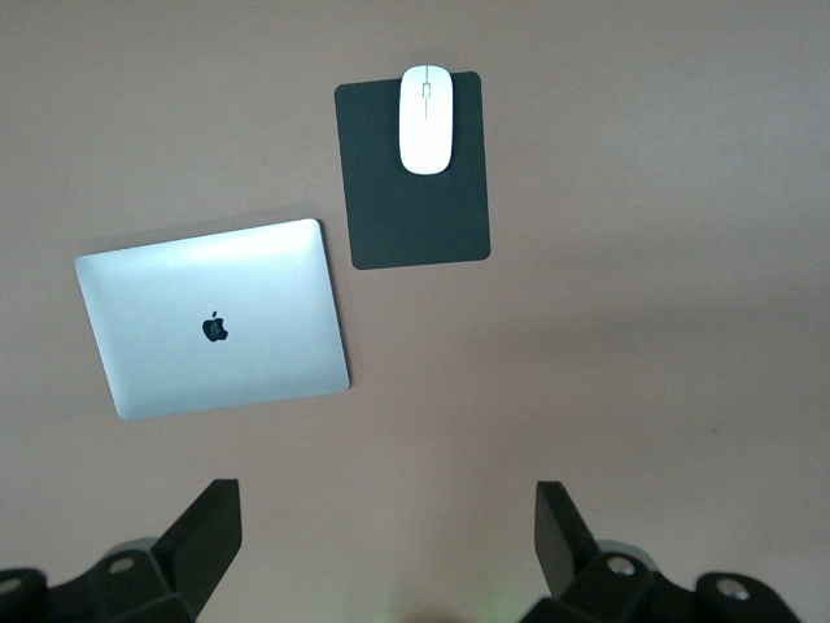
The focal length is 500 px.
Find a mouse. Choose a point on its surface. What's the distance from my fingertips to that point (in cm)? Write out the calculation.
Where the fingertips would meet: pixel (387, 507), depth: about 16.4 cm
Mouse: pixel (424, 120), depth: about 54.5 cm
Ahead = object depth - fingertip depth = 54.5 - 16.4 = 38.1 cm
Right of the fingertips: about 1.6 cm
Down from the fingertips: about -27.6 cm
Straight-line distance = sqrt(ahead^2 + right^2 + down^2) = sqrt(38.1^2 + 1.6^2 + (-27.6)^2) = 47.1 cm
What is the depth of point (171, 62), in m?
0.563
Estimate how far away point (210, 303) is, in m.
0.608
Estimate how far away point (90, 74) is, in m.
0.567
